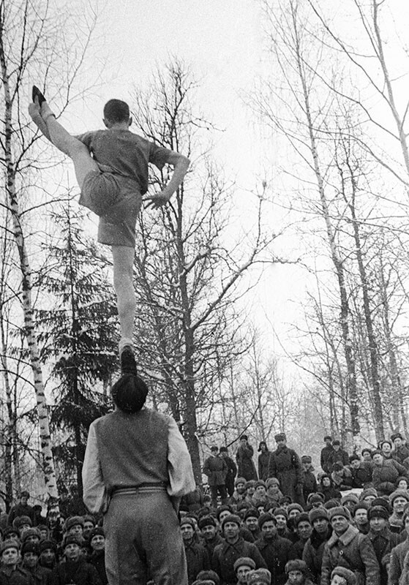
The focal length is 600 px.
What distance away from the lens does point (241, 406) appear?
160ft

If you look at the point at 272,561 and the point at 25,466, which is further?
the point at 25,466

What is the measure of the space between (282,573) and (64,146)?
688 cm

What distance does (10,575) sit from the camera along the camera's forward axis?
7879 mm

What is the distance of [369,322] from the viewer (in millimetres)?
20562

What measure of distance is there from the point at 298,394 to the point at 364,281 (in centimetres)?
4335

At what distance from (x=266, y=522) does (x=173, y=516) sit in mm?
6242

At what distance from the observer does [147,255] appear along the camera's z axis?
13773 millimetres

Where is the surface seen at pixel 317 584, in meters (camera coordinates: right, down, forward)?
(1.44, 3.70, 7.54)

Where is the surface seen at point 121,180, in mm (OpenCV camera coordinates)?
(-557, -745, 3973)

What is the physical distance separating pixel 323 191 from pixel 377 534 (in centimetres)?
1328

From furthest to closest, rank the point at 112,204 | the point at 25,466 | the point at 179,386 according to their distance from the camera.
the point at 25,466, the point at 179,386, the point at 112,204

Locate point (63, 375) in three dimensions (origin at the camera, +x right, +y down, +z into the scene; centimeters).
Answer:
(-424, 249, 1786)

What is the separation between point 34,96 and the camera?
4.25 meters

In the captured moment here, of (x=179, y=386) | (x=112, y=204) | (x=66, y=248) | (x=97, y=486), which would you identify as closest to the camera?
(x=97, y=486)

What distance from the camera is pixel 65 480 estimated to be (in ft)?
56.3

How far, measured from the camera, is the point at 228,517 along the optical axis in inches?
336

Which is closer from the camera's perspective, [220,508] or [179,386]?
[220,508]

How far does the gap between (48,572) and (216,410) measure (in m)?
15.8

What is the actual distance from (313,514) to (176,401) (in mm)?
5986

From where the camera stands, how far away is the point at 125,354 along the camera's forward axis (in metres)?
3.87

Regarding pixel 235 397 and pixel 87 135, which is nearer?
pixel 87 135

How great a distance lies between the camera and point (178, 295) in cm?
1462
